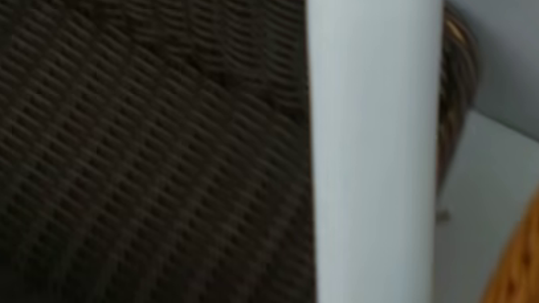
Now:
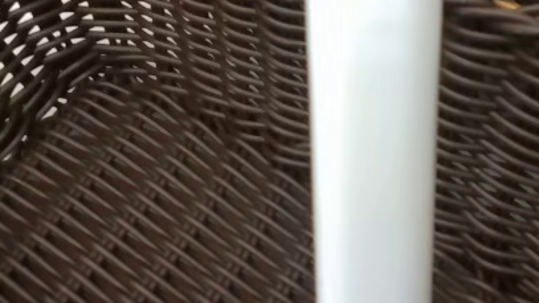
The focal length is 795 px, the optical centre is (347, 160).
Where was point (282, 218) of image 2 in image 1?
[143, 79]
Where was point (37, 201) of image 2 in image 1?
out of view
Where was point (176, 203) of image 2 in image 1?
[65, 72]
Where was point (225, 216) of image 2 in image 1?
[102, 80]
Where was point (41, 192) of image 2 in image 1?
out of view
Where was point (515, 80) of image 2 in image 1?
out of view
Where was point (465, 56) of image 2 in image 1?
out of view
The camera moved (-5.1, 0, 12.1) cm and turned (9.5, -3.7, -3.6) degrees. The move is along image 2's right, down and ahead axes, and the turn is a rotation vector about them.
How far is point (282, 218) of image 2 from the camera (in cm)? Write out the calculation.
In image 1: (143, 79)
Lens distortion: small
Corrected for the turn = (143, 79) rotated by (-9.5, 3.7, 3.6) degrees = (199, 201)
Shift in x = 199 - 282 = -83 px
Pixels from centre = 199 - 347 = -148 px
Depth = (focal length · move right - pixels from centre · move ahead) / shift = (795 · (-5.1) - (-148) · 12.1) / (-83) = (-4054.5 - (-1790.8)) / (-83) = -2263.7 / (-83) = 27.3 cm
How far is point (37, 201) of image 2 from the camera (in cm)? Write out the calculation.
In image 1: out of view, so can't triangulate
Depth ≈ 28.0 cm
